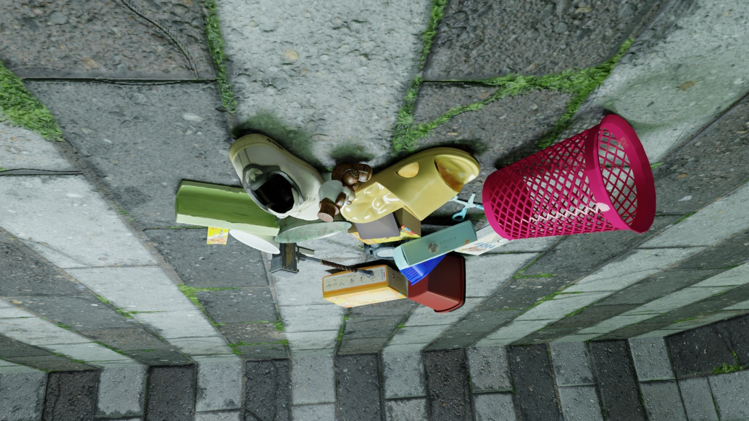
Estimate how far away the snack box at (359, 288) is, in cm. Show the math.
Opposite edges: (322, 294), (407, 280)
Real size ≈ 23.7 cm
Apparent size = √((407 - 322)² + (294 - 280)²) = 86 px
Focal length ≈ 540 px
Depth = focal length × real size / apparent size = 540 × 23.7 / 86 = 148.8 cm
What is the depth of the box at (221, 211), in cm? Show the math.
Opposite edges: (175, 202), (275, 216)
Real size ≈ 18.4 cm
Apparent size = √((275 - 175)² + (216 - 202)²) = 101 px
Depth = focal length × real size / apparent size = 540 × 18.4 / 101 = 98.4 cm
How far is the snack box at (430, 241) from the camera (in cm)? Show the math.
Opposite edges: (394, 259), (475, 230)
Real size ≈ 18.6 cm
Apparent size = √((475 - 394)² + (259 - 230)²) = 86 px
Depth = focal length × real size / apparent size = 540 × 18.6 / 86 = 116.8 cm
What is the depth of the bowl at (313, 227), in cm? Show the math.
Opposite edges: (279, 229), (351, 226)
Real size ≈ 14.4 cm
Apparent size = √((351 - 279)² + (229 - 226)²) = 72 px
Depth = focal length × real size / apparent size = 540 × 14.4 / 72 = 108.0 cm
